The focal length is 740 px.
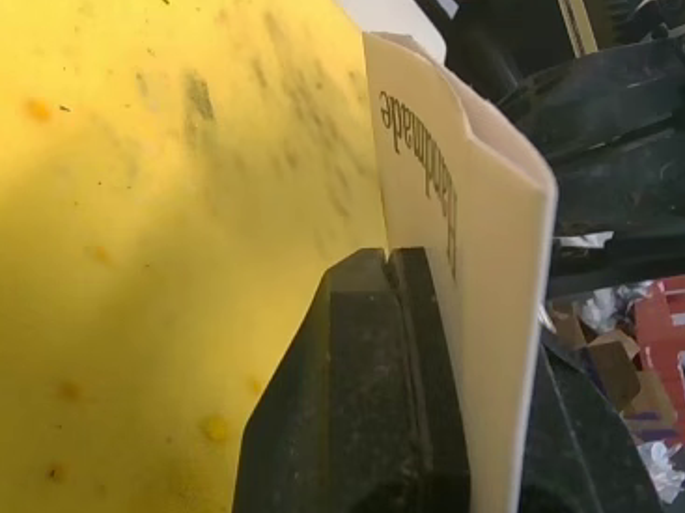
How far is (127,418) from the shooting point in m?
0.141

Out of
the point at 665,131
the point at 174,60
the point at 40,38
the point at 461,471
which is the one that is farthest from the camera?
the point at 174,60

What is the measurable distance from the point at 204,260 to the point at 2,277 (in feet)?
0.188

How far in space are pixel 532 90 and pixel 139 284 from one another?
0.301ft

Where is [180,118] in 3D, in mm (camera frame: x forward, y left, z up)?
(206, 46, 39)

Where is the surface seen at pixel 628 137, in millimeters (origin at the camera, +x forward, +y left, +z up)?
(132, -52, 22)

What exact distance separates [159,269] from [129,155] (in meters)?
0.032

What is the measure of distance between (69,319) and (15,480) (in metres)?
0.033

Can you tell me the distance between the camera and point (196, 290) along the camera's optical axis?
0.176 metres

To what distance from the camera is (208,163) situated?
0.206m

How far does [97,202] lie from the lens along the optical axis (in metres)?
0.163

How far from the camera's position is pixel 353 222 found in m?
0.263

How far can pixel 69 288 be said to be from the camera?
145mm

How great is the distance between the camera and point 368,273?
8.5 cm

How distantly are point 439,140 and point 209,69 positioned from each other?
176mm

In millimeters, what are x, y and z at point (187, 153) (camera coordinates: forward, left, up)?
(201, 42, 28)

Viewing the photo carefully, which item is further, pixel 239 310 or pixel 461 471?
pixel 239 310

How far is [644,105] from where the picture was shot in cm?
13.3

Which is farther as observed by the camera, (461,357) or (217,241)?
(217,241)

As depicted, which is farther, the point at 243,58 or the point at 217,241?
the point at 243,58

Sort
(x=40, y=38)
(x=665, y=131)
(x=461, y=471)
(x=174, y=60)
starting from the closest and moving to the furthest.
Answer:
(x=461, y=471) → (x=665, y=131) → (x=40, y=38) → (x=174, y=60)

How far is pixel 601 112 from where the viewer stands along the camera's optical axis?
0.418 feet

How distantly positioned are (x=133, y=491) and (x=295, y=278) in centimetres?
9.2
